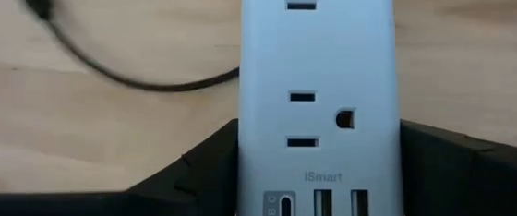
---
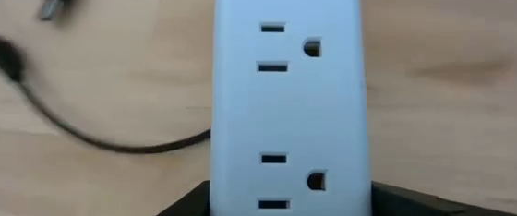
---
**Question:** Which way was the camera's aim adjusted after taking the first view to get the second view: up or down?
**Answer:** up

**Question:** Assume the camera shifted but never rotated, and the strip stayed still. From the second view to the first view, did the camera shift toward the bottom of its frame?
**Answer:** yes

